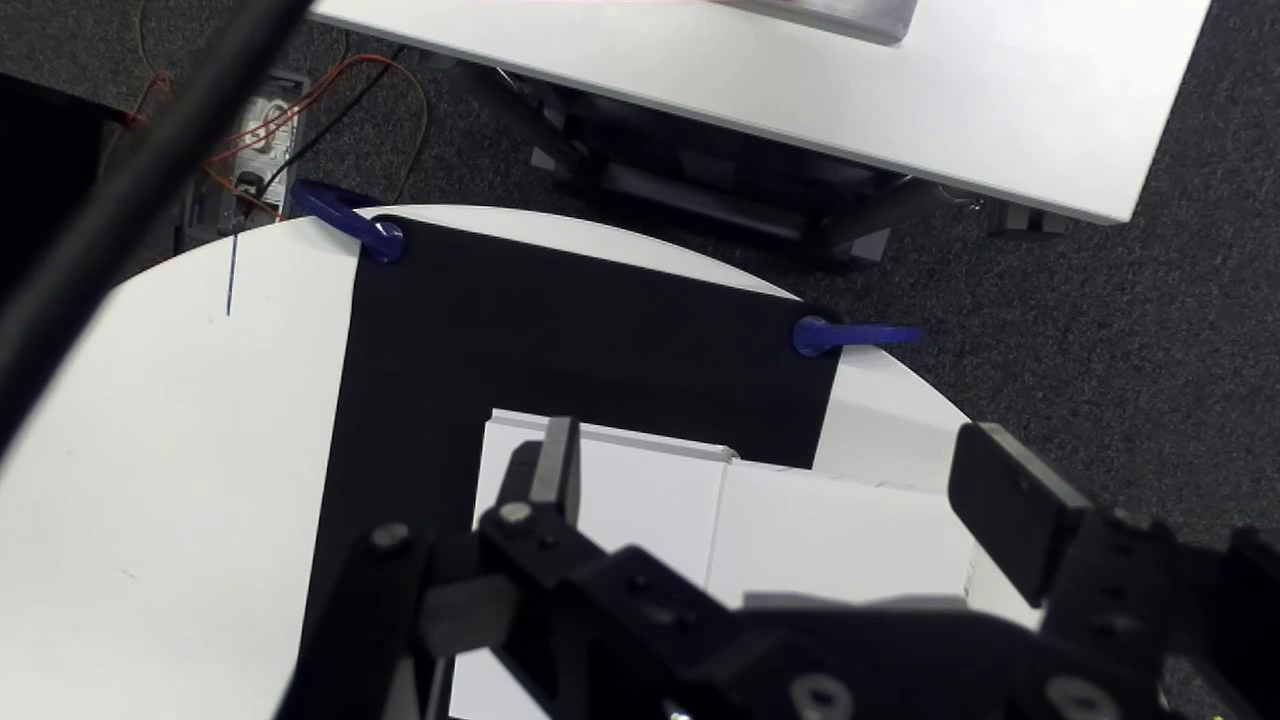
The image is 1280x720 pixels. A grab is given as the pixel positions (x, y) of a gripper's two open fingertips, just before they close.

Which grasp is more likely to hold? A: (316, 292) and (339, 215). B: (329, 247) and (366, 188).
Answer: B

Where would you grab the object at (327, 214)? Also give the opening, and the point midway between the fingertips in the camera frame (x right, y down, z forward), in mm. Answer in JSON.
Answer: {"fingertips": [[336, 240], [359, 196]], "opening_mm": 39, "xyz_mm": [-219, -109, 531]}

